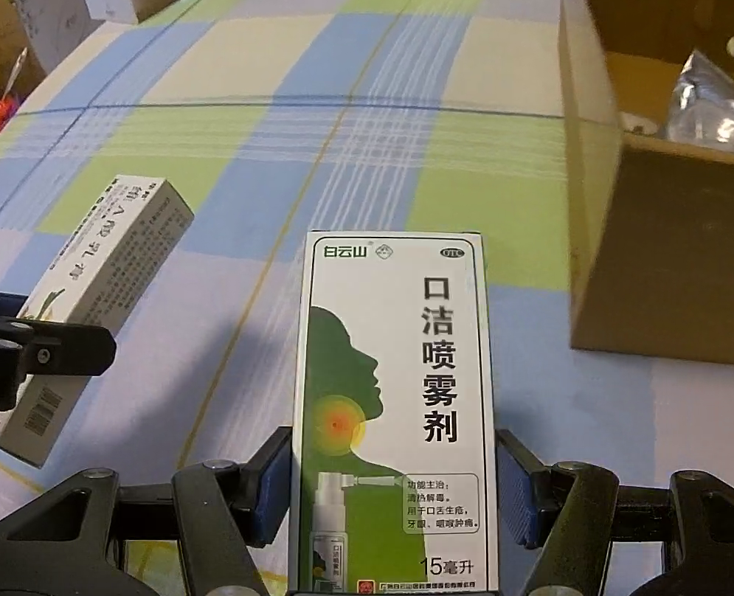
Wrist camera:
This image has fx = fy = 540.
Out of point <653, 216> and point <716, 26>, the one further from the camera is point <716, 26>.
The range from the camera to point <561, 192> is 34.2 centimeters.
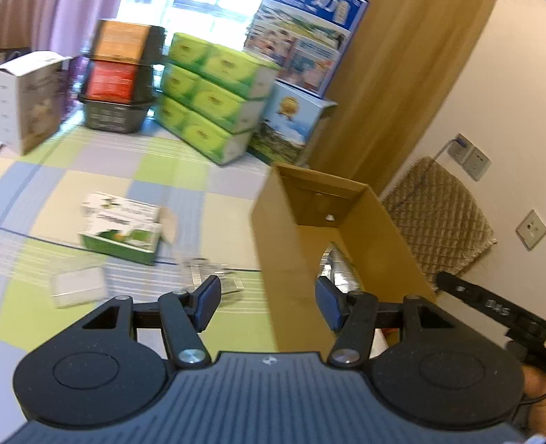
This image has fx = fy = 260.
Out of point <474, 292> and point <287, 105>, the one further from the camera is point <287, 105>.
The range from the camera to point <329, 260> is 40.8 centimeters.
